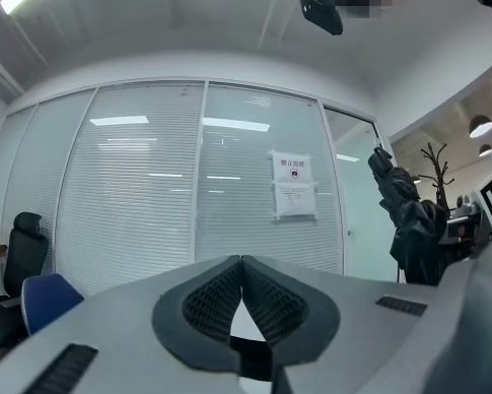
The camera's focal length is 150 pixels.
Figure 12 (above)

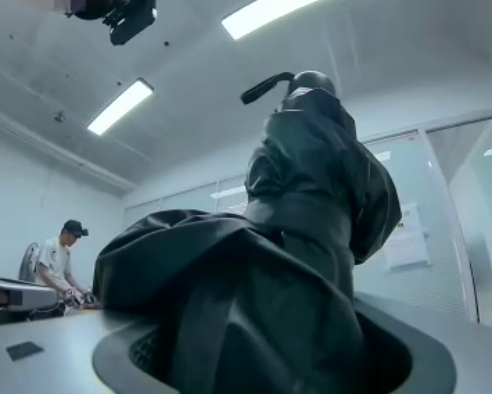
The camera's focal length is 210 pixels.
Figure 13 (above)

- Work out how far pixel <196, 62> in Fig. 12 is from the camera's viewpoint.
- Its depth is about 108 cm.
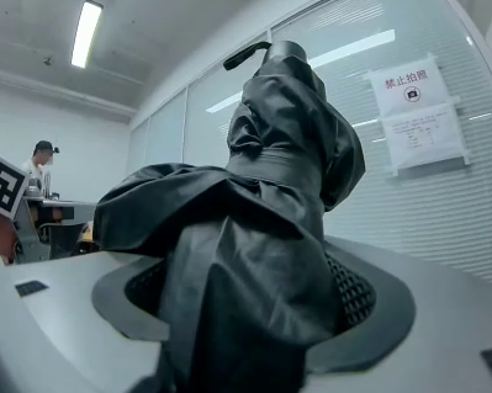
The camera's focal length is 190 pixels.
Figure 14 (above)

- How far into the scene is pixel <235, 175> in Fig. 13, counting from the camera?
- The depth is 236 cm.
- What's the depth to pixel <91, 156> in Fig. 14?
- Estimated at 276 cm.
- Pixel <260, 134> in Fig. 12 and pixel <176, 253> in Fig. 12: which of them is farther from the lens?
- Pixel <260, 134> in Fig. 12 is further away.
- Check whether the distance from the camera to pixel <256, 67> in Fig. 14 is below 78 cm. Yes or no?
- no
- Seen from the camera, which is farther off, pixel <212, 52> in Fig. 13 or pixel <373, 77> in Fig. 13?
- Probably pixel <212, 52> in Fig. 13.
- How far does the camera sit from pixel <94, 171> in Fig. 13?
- I'd say 305 cm.
